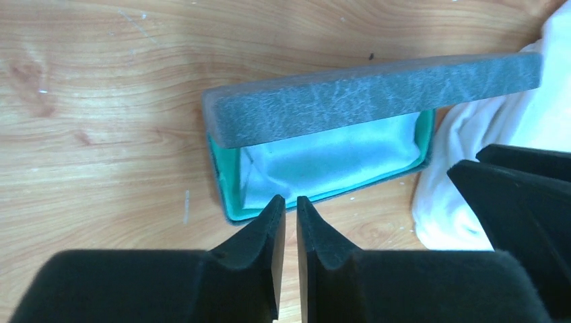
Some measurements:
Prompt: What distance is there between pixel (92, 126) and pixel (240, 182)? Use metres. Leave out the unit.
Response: 0.082

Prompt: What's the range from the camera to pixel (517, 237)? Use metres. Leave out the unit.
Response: 0.138

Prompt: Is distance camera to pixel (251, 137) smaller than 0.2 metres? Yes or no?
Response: Yes.

